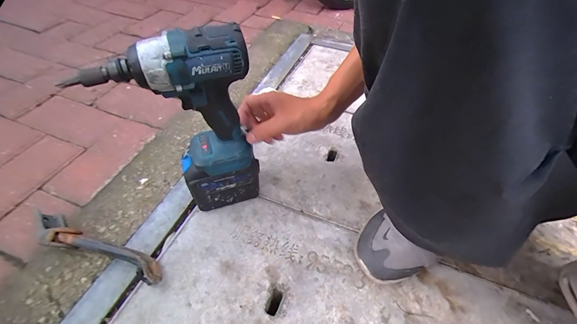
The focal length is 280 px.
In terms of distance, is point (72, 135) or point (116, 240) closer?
point (116, 240)

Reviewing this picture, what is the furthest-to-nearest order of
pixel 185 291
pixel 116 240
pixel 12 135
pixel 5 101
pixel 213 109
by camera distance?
1. pixel 5 101
2. pixel 12 135
3. pixel 116 240
4. pixel 185 291
5. pixel 213 109

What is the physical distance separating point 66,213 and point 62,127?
262mm

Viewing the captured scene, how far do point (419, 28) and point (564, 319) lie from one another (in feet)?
1.656

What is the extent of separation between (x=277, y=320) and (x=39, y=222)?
0.452 m

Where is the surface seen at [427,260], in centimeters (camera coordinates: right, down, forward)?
(19.3, 13.6, 39.1)

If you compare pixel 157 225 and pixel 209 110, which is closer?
pixel 209 110

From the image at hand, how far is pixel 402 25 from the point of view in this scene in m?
0.124

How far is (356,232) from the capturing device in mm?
473

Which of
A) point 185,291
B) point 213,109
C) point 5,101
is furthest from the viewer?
point 5,101

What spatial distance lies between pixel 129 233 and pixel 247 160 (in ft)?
0.806

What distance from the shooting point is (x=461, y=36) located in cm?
11.2

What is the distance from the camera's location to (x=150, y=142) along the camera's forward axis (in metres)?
0.639

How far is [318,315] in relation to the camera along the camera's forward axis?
0.390 meters

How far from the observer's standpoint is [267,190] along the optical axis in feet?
1.730

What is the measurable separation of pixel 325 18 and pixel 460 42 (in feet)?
3.744

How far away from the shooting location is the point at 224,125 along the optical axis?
40.0 centimetres

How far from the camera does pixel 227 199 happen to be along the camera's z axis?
483mm

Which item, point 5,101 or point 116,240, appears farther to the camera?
point 5,101

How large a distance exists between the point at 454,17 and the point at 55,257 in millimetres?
598

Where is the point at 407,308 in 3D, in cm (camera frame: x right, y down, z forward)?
(16.8, 20.6, 39.7)

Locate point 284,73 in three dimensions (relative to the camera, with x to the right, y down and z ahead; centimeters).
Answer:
(-1.2, -25.5, 81.1)

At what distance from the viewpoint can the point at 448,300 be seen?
40.8 centimetres
